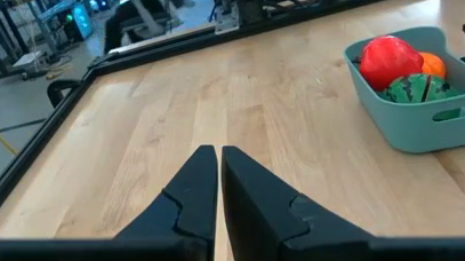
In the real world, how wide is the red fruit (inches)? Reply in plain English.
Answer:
In reality, the red fruit is 2 inches wide.
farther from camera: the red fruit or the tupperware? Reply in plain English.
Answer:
Out of the red fruit and the tupperware, the one further from the camera is the red fruit.
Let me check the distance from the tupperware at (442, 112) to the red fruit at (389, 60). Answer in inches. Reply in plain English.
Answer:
In the real scene, the tupperware and the red fruit are separated by 3 inches, point to point.
